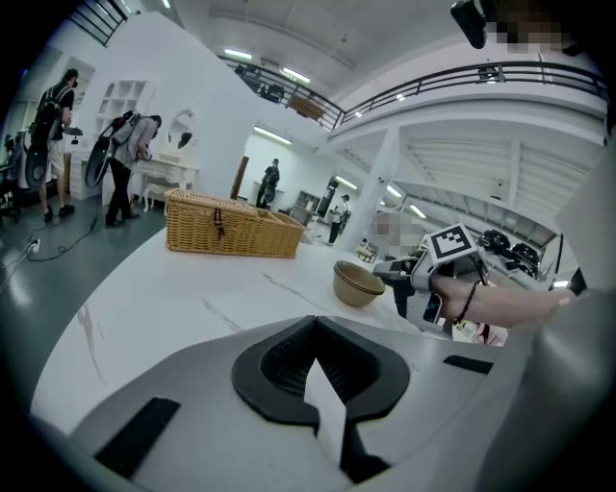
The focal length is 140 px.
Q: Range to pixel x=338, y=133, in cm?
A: 304.5 cm.
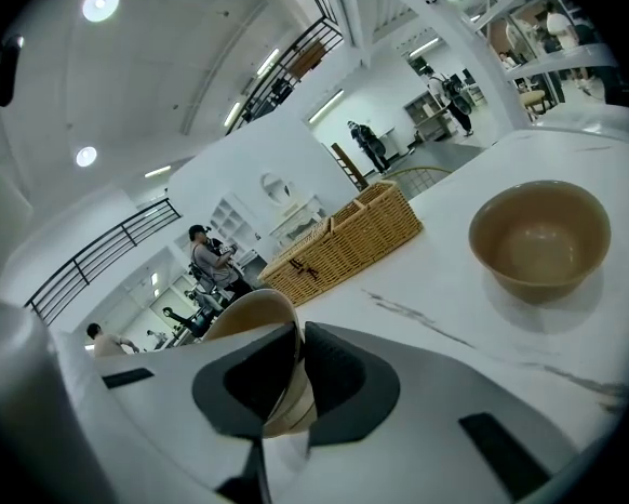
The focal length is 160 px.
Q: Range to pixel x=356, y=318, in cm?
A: 20.8 cm.
